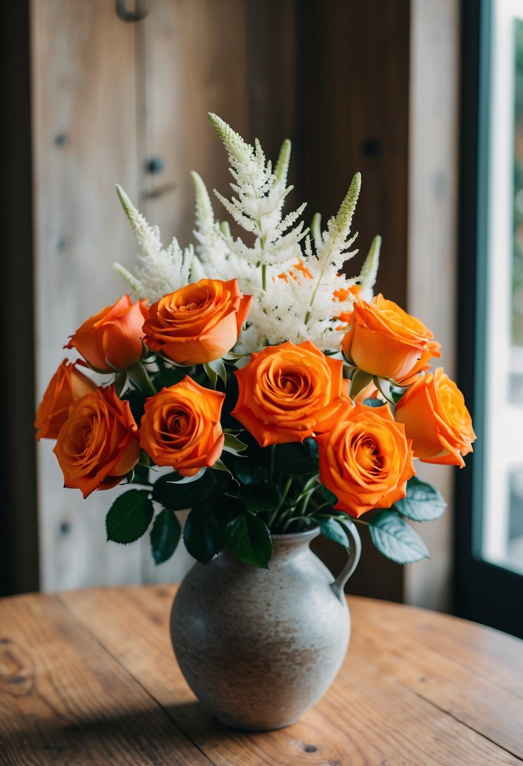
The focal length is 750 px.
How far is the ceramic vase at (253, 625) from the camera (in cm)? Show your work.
Endpoints: (274, 536), (274, 730)
True size ≈ 19.4 cm
Apparent size = 730 - 536 = 194 px
Depth = focal length × true size / apparent size = 750 × 19.4 / 194 = 75.0 cm
